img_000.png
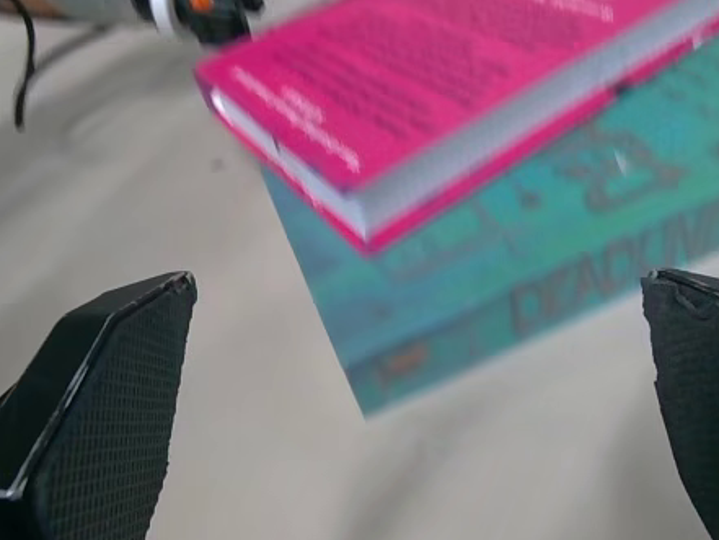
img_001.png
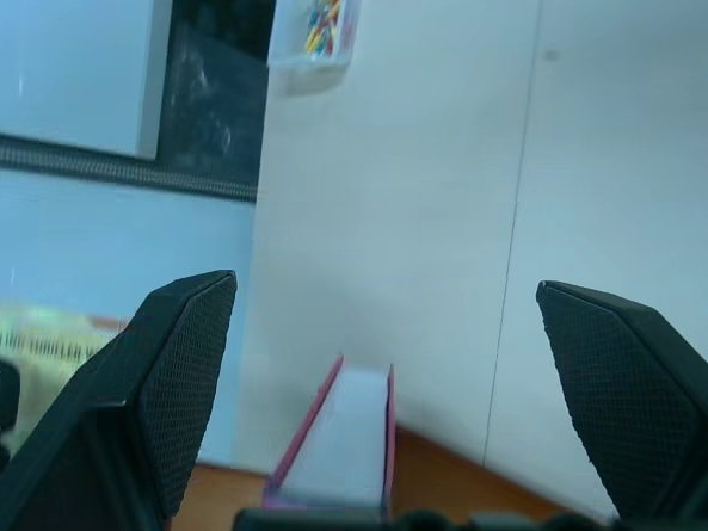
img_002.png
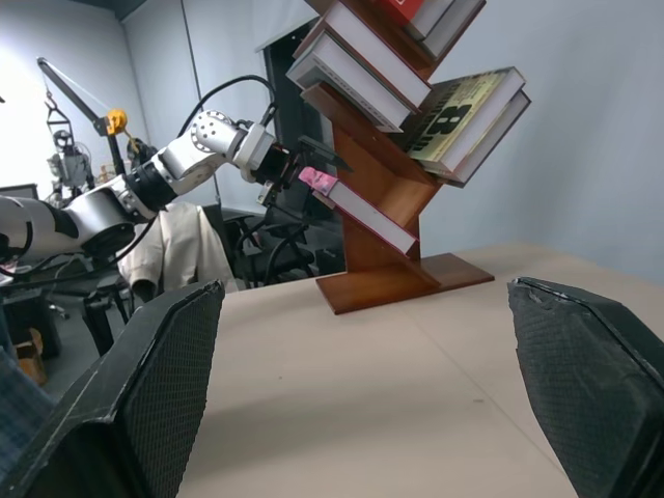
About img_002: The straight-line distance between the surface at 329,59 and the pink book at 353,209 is 0.198 meters.
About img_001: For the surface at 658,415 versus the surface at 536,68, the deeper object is the surface at 536,68.
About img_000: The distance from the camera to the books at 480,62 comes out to 0.266 meters.
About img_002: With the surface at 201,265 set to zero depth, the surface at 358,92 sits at -1.096 meters.
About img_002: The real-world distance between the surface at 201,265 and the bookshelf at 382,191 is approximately 1.047 meters.
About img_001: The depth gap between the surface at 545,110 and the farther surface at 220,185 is 0.466 meters.
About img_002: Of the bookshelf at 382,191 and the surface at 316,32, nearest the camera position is the surface at 316,32.
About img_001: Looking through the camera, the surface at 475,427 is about 0.342 meters away.
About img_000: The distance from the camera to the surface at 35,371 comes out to 0.069 meters.
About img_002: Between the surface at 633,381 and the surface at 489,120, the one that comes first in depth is the surface at 633,381.
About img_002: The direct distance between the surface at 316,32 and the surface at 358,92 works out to 0.096 meters.
